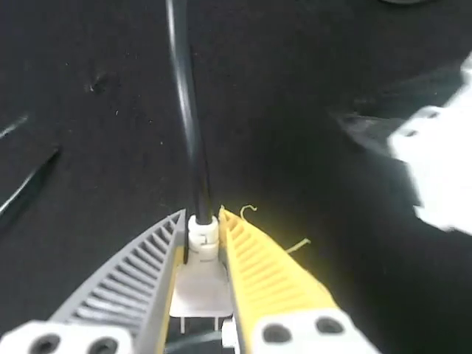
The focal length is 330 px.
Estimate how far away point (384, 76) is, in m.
0.228
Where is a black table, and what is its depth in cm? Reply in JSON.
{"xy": [310, 96], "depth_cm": 23.1}
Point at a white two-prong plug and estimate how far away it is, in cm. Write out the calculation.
Location: (200, 283)
Opposite edges: (200, 317), (210, 224)
Size in the image = √((210 − 200)² + (317 − 224)²) = 94 px
Real size ≈ 3.7 cm
Depth = focal length × real size / size in the image = 330 × 3.7 / 94 = 13.0 cm
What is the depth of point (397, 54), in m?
0.231
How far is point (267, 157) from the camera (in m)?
0.223
